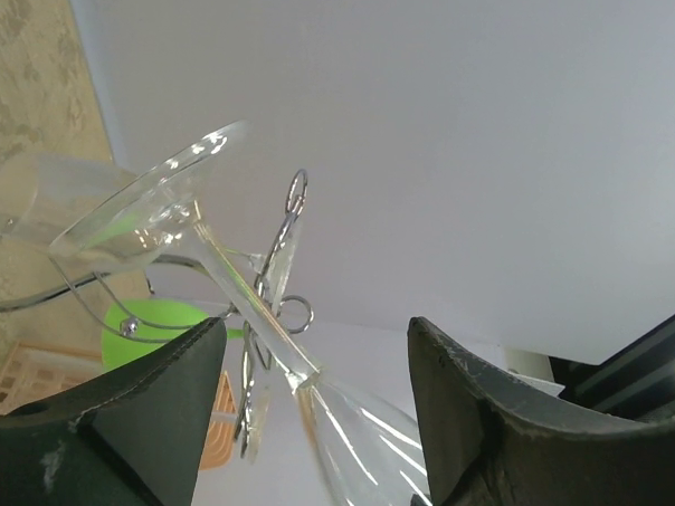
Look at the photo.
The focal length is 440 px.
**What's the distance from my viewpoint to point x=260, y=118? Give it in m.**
Looks like 0.705 m.

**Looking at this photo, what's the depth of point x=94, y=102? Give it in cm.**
The camera is 65.7 cm from point x=94, y=102.

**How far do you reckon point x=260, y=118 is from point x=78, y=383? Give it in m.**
About 0.462 m apart.

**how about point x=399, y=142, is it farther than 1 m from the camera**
no

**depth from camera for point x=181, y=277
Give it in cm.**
Somewhere near 104.0 cm.

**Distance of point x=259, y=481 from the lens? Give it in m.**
Its depth is about 0.866 m.

